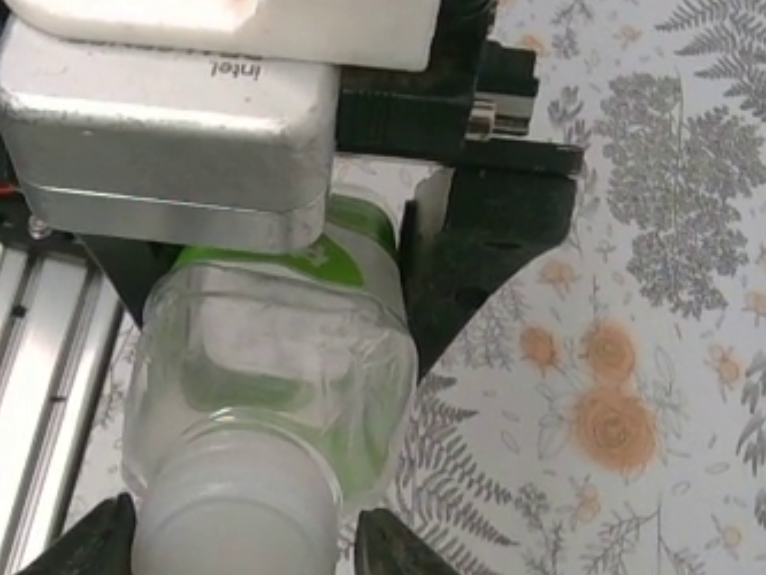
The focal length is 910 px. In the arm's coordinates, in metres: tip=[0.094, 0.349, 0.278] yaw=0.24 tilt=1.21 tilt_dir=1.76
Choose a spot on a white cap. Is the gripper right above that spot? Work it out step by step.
White cap: at (233, 564)
Spot straight below the gripper: (244, 526)
Gap right in the image ≈ -0.003 m
Gap up in the image ≈ -0.008 m
Image right, in the arm's axes = (cos(yaw), sin(yaw)) = (cos(0.24), sin(0.24)) = (0.971, 0.238)
Image up, in the arm's axes = (-sin(yaw), cos(yaw)) = (-0.238, 0.971)
Move = gap right × image right + gap up × image up = -0.003 × (0.971, 0.238) + (-0.008) × (-0.238, 0.971) = (-0.001, -0.008) m
Target = tip + move = (0.094, 0.349) + (-0.001, -0.008) = (0.093, 0.341) m
Distance to move = √((-0.001)² + (-0.008)²) = 0.008 m
Lined up (within 0.02 m)? 0.008 < 0.02, so yes
